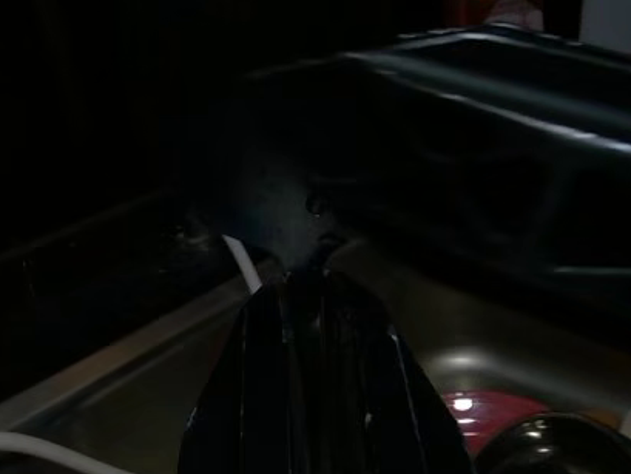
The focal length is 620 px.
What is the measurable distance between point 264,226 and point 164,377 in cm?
40.0

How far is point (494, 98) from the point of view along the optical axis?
0.064m

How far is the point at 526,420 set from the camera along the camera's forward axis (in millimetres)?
439

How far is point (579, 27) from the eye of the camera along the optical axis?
784 millimetres

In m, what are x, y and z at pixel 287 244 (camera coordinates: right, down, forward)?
(-0.005, 0.001, 0.102)

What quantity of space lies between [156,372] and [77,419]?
0.068m

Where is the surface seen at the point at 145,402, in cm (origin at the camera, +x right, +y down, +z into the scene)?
(-12.9, 12.5, 46.0)

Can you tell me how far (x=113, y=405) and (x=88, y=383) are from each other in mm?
25

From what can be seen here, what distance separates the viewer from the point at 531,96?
6.3cm

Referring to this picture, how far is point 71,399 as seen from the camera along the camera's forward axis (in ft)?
1.383

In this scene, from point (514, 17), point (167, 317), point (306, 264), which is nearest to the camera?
point (306, 264)

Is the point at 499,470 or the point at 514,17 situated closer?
the point at 499,470

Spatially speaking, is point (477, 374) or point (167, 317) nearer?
point (167, 317)

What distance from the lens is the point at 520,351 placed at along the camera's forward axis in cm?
66.0

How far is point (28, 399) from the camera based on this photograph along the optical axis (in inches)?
16.23

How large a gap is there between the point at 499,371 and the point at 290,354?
625 millimetres

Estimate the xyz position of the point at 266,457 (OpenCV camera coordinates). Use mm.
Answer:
(-6, 24, 68)

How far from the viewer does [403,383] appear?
78 millimetres

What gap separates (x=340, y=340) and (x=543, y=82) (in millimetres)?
41

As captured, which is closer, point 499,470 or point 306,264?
point 306,264

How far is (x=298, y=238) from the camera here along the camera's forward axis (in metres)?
0.099

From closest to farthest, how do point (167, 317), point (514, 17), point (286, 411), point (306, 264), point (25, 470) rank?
point (286, 411), point (306, 264), point (25, 470), point (167, 317), point (514, 17)

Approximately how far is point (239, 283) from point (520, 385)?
12.44 inches
